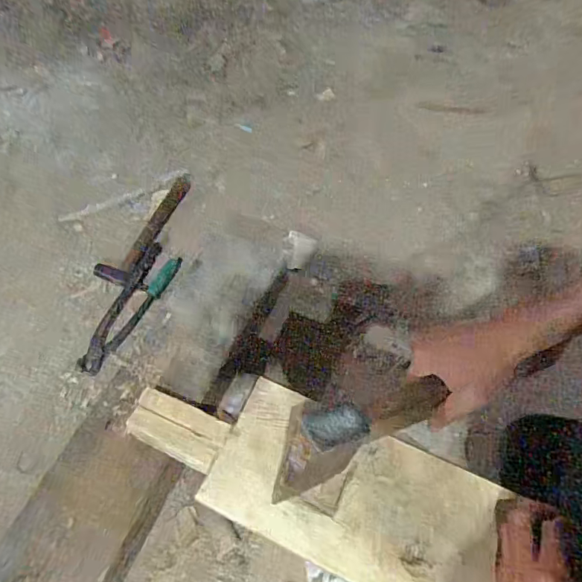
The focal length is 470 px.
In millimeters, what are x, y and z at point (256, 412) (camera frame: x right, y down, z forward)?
(-36, 126, 487)

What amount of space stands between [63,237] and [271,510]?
22.17 inches

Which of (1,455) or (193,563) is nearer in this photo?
(193,563)

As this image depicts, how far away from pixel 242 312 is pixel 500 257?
414 mm

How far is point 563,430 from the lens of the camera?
1.480ft

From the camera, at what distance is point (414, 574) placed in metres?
0.413

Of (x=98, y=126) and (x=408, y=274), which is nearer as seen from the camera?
(x=408, y=274)

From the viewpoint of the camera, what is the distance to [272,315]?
0.642 meters

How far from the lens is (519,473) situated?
0.450 m

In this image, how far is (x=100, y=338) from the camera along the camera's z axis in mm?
663

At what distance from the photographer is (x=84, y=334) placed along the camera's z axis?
0.672 meters

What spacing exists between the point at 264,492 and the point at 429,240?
18.65 inches

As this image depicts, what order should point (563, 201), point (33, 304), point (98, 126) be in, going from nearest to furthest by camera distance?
1. point (33, 304)
2. point (563, 201)
3. point (98, 126)

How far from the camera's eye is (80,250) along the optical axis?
75.7 cm

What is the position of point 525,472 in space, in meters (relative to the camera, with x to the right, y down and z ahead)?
(0.224, 0.173, 0.449)

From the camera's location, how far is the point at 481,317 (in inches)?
26.85

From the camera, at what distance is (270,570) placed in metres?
0.516

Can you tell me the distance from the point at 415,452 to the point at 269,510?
6.01 inches

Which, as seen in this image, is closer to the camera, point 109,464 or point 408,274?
point 109,464

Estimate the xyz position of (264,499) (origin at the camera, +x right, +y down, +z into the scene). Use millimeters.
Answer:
(-25, 195, 441)

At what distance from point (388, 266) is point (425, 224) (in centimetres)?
10.6

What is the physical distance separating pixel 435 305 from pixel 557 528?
0.345 meters

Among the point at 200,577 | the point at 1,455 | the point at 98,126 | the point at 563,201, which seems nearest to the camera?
the point at 200,577
